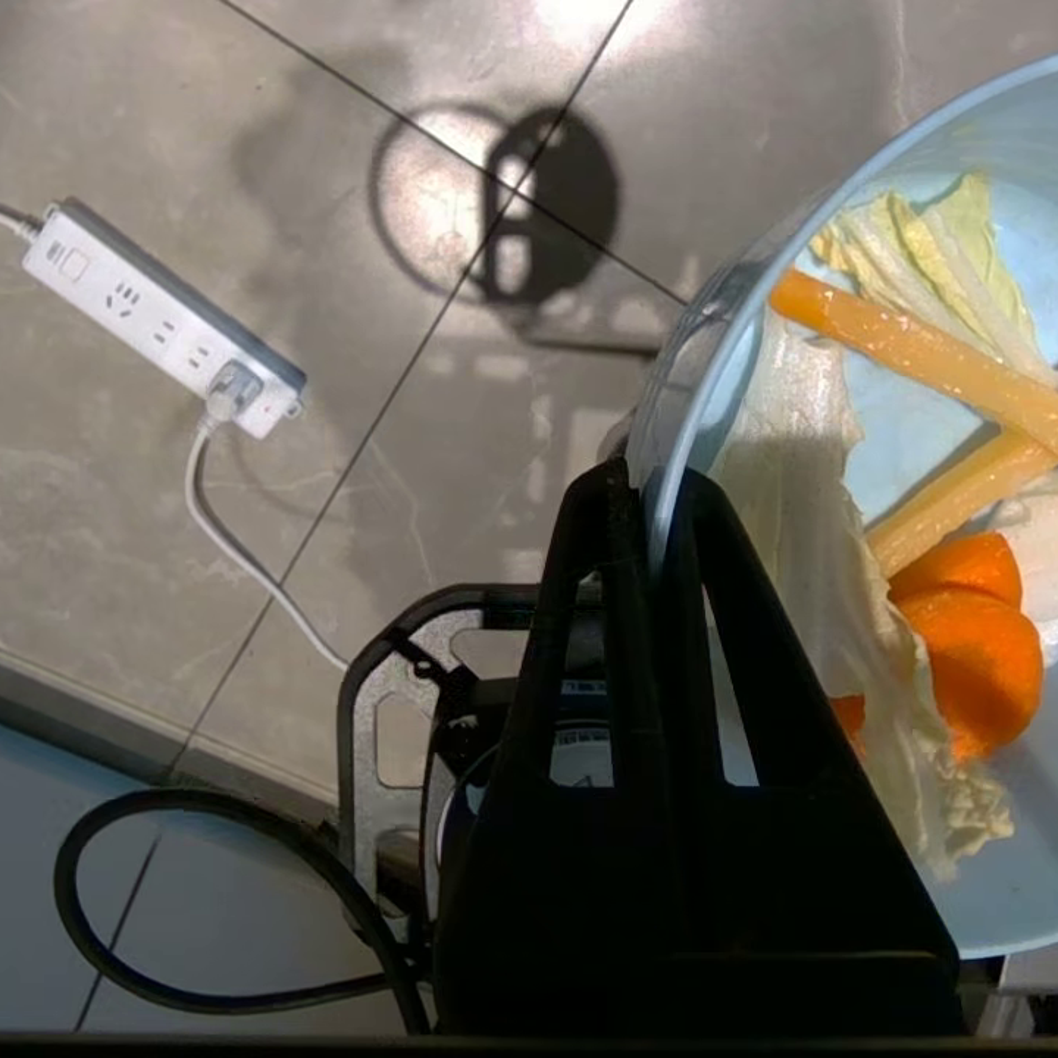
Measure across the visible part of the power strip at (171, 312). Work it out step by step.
True size ≈ 6.2 cm
Endpoints: (141, 353), (190, 287)
Size in pixels = √((190 - 141)² + (353 - 287)²) = 82 px
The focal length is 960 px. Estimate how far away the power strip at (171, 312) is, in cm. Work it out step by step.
Depth = focal length · true size / size in pixels = 960 · 6.2 / 82 = 72.6 cm
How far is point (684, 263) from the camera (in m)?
0.736
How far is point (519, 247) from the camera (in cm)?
72.3
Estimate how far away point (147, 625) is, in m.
0.879
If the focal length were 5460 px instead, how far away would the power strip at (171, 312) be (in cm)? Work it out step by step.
Depth = focal length · true size / size in pixels = 5460 · 6.2 / 82 = 412.8 cm
